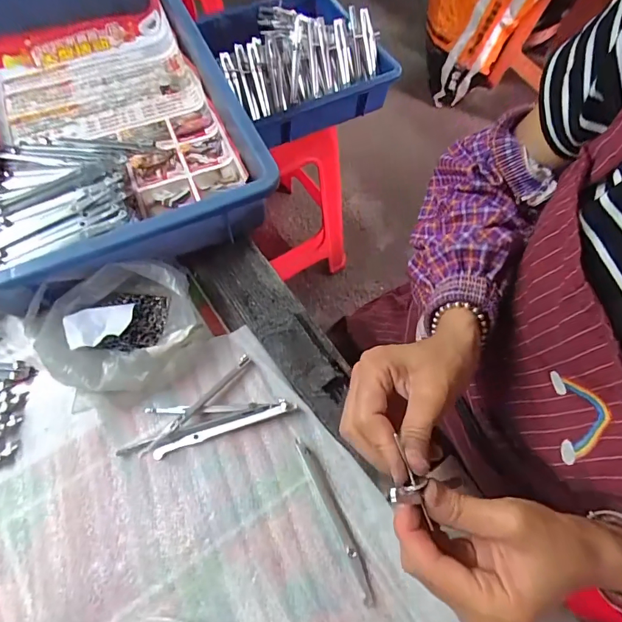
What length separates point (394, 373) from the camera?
0.275 m

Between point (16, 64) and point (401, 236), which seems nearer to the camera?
point (16, 64)

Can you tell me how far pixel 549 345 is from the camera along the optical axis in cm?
30.3

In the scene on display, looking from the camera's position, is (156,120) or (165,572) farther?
(156,120)

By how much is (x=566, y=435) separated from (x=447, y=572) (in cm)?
14.1

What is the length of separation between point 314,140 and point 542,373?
1.874 feet

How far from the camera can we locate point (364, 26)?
67.0 centimetres

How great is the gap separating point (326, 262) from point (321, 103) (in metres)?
0.484

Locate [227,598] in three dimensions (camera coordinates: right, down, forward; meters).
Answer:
(-0.061, 0.208, 0.301)

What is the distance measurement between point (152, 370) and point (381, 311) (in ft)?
1.041

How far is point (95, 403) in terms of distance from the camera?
13.40 inches

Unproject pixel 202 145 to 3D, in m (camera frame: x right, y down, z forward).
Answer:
(-0.126, -0.193, 0.483)

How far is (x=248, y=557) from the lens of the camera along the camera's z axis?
31.3cm

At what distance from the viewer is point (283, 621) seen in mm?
298

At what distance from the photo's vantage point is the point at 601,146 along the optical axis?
0.853ft

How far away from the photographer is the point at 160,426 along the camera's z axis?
1.164 feet

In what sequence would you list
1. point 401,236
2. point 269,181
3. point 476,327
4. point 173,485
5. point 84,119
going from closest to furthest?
point 476,327 < point 173,485 < point 269,181 < point 84,119 < point 401,236

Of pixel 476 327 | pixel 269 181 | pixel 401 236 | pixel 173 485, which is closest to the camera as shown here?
pixel 476 327

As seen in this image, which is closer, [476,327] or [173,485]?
[476,327]

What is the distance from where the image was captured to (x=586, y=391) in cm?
28.5

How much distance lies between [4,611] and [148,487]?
11.8 cm

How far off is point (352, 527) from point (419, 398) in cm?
13.4

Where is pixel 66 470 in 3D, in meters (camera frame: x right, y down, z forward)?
(-0.197, 0.128, 0.334)
